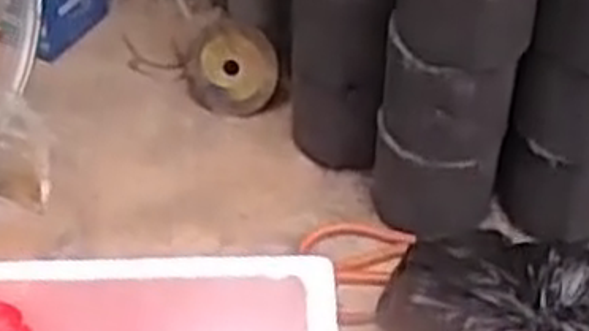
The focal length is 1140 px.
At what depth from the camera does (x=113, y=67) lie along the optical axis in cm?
116.0

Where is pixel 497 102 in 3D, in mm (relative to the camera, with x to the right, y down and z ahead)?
(156, -49, 873)

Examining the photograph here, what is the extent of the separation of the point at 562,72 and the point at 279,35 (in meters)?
0.329

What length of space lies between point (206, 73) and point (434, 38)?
35.6 centimetres

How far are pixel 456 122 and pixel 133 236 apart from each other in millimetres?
302

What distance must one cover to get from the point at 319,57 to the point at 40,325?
0.324 metres

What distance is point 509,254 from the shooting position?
34.52 inches

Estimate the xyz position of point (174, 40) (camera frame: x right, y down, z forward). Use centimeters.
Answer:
(-11.9, -12.5, 113.9)

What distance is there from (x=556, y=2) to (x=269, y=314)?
11.80 inches

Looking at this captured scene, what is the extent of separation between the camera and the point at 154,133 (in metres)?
1.091

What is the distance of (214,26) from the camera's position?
1.106 metres

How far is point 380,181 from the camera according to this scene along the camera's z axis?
1.009 m

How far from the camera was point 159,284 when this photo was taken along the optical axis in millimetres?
773

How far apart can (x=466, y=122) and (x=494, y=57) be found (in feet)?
0.232

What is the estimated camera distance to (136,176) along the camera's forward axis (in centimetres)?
104.6

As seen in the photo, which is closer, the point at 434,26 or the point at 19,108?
the point at 434,26

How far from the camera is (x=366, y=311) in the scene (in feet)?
3.103

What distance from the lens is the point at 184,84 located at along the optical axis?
1140 mm

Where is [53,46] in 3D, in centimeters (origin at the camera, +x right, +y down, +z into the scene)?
(-24.4, -12.0, 116.0)
